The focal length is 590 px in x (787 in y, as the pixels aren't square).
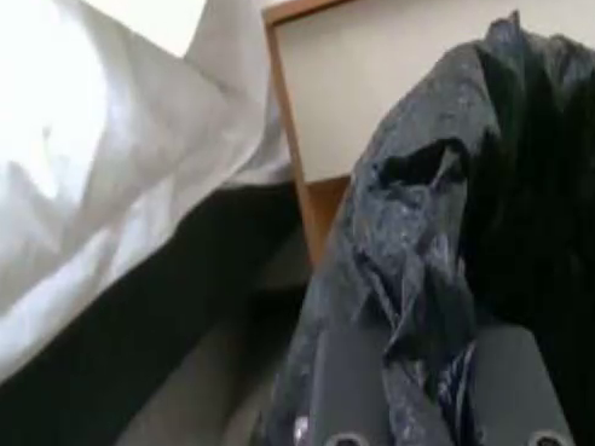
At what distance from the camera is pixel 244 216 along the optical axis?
0.791 meters

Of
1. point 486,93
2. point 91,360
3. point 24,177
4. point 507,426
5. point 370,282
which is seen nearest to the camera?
point 507,426

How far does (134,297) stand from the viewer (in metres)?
0.595

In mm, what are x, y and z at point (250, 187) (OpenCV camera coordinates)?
(-58, -32, 787)

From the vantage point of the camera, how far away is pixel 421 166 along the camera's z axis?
13.9 cm

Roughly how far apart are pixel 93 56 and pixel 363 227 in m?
0.427

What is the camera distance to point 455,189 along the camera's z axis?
133 millimetres

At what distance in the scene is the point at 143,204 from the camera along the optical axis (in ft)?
1.807

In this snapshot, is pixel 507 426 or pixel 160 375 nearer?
pixel 507 426

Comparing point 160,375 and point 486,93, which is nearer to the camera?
point 486,93

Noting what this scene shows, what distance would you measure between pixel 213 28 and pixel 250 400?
0.520 m

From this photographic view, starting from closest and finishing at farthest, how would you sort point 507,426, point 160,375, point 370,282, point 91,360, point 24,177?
point 507,426 → point 370,282 → point 24,177 → point 91,360 → point 160,375

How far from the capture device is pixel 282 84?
747 mm

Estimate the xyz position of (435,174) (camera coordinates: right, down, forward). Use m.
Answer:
(0.032, -0.008, 0.136)

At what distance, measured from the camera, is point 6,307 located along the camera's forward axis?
16.71 inches

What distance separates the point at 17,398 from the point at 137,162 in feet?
0.563

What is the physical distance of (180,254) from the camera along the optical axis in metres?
0.665

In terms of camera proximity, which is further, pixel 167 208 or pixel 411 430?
pixel 167 208

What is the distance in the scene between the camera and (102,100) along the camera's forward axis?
0.507 meters

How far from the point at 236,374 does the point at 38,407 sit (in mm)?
501

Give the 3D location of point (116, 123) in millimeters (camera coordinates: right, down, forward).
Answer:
(-146, -59, 515)

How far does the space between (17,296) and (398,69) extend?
0.431m

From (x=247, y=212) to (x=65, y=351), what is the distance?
325 mm
